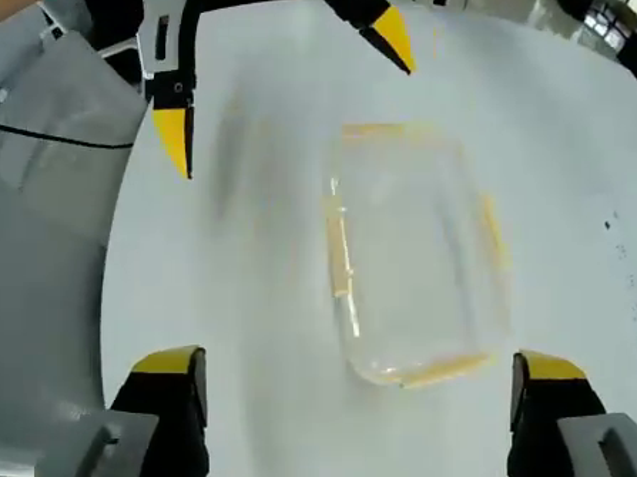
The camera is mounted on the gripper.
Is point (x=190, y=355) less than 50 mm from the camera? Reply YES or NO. NO.
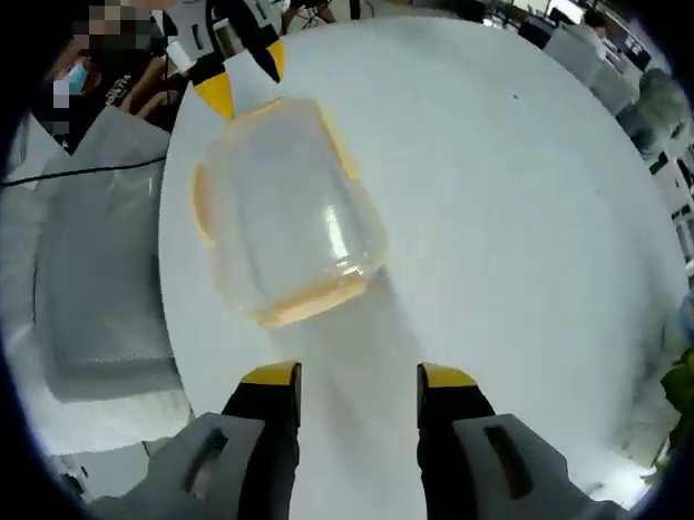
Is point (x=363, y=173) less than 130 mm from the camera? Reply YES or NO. NO.
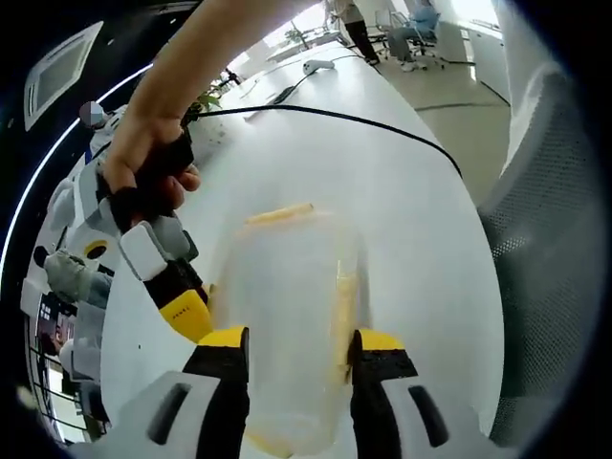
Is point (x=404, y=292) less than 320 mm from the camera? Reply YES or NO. YES.
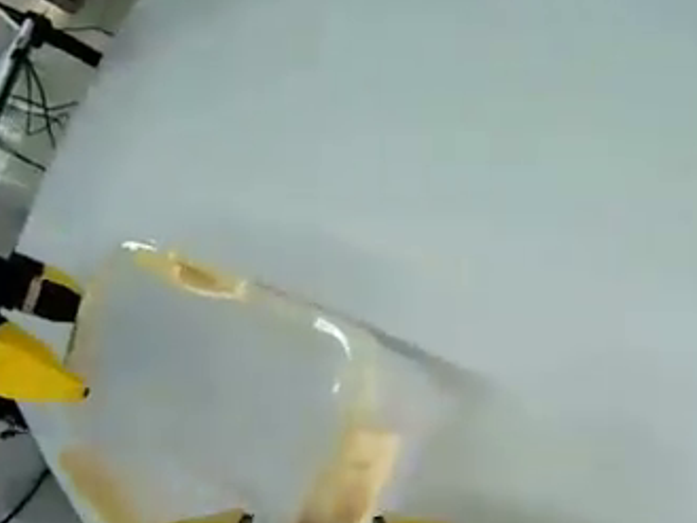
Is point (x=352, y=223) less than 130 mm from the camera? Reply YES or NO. NO.
